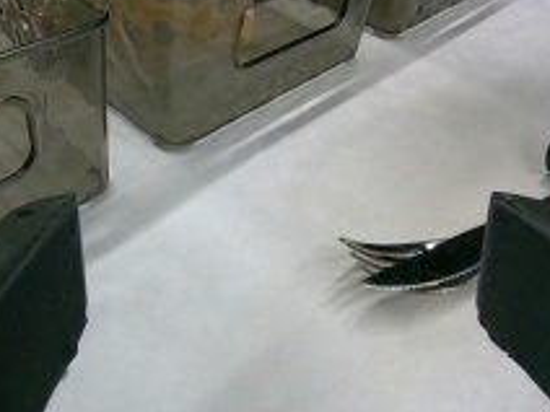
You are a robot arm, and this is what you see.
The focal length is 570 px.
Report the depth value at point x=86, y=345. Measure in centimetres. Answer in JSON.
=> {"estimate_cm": 17.8}
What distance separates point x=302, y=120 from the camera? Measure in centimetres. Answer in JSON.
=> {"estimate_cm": 28.4}
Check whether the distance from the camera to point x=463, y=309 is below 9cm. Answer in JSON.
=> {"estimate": false}
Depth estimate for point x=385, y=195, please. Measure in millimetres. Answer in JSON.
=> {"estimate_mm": 253}
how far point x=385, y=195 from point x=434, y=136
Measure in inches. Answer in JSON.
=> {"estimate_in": 2.4}
